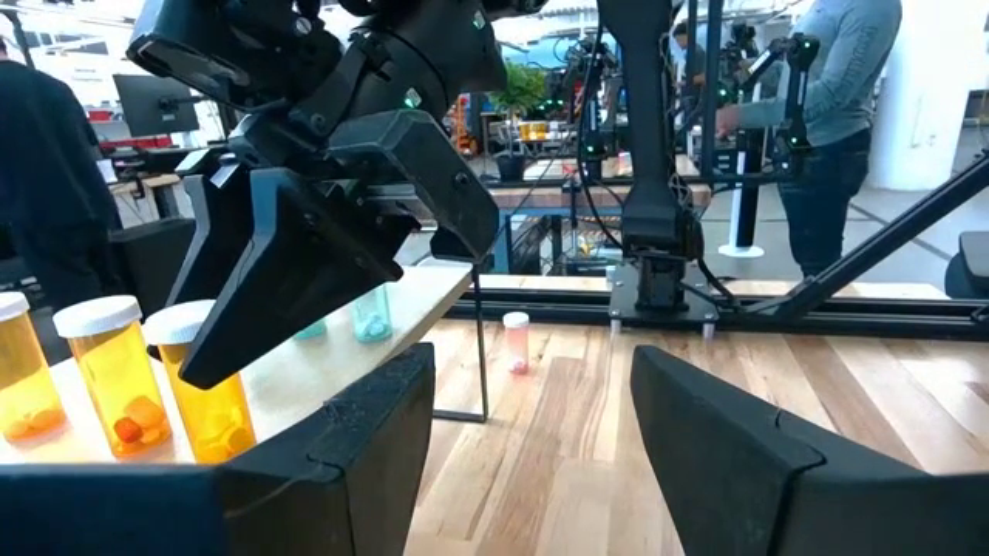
Query: left or right: the white cap at (101, 315) position relative to gripper in the image?
Result: left
Query: which way does the white cap at (101, 315) need to move to get to the pink bottle? left or right?
Result: right
Query: Which is it for the pink bottle to reach the white cap at (101, 315): farther from the camera, or closer to it?
Result: closer
